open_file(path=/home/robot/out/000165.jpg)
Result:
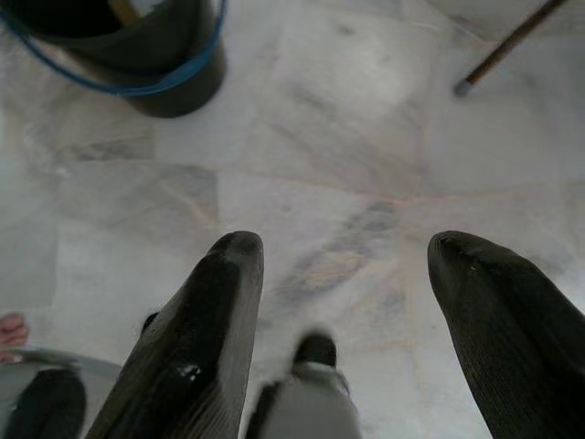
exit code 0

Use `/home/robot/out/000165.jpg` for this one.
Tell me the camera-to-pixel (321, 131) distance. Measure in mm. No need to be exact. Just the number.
703

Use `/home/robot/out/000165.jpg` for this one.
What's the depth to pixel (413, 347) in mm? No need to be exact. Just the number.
627

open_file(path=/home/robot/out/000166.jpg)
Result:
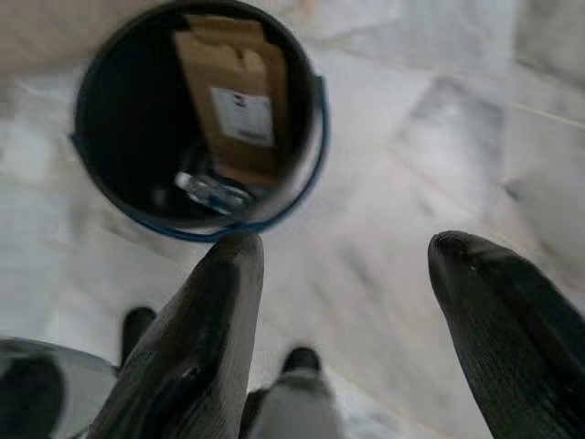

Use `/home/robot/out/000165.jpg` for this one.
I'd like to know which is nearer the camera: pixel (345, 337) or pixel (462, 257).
pixel (462, 257)

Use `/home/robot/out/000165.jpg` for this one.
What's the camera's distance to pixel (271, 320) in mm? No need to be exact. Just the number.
656

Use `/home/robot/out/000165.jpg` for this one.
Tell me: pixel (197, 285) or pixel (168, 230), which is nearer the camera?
pixel (197, 285)

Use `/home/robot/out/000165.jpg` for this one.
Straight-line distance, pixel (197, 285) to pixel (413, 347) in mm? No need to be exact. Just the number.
643

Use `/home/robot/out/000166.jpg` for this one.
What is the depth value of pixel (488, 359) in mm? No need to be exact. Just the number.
72

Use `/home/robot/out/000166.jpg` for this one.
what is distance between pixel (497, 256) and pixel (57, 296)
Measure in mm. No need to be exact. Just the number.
787

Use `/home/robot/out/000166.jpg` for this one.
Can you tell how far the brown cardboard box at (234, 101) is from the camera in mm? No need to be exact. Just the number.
548

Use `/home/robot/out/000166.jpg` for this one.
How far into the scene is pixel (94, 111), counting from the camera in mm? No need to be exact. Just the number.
448

